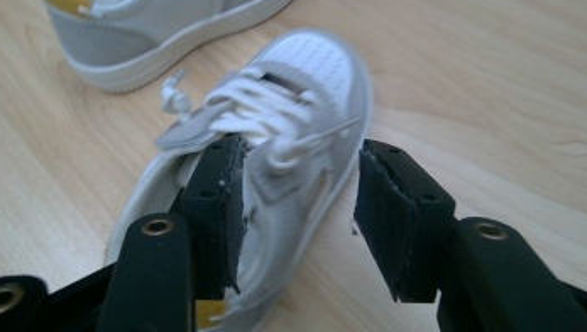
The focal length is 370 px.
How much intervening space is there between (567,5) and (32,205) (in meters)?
0.334

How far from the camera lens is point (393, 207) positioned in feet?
0.276

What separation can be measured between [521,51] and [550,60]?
0.052ft

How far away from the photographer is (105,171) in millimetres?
189

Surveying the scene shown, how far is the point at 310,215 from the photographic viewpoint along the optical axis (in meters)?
0.168

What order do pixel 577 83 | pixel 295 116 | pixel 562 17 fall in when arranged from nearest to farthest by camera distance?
pixel 295 116 → pixel 577 83 → pixel 562 17

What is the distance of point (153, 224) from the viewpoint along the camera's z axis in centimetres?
7.1

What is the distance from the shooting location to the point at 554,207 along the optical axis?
0.598ft

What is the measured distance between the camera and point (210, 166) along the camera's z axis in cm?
8.7

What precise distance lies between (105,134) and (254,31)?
0.110m

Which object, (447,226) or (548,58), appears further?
(548,58)

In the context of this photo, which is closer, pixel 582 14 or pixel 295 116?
pixel 295 116

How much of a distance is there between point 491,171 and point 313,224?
3.72 inches

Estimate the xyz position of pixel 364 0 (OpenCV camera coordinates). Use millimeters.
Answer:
(46, -108, 241)

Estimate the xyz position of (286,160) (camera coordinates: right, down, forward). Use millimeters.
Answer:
(-3, -2, 141)

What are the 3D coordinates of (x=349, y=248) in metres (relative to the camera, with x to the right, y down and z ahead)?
(0.026, 0.038, 0.174)

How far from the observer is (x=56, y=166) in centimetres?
19.1

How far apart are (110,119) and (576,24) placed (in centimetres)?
28.4

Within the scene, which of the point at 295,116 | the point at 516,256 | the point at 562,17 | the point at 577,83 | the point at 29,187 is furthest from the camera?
the point at 562,17

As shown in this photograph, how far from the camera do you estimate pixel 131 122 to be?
0.202 metres

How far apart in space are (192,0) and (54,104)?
0.338 ft

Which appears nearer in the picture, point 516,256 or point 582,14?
point 516,256

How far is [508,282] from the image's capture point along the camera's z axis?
0.198ft
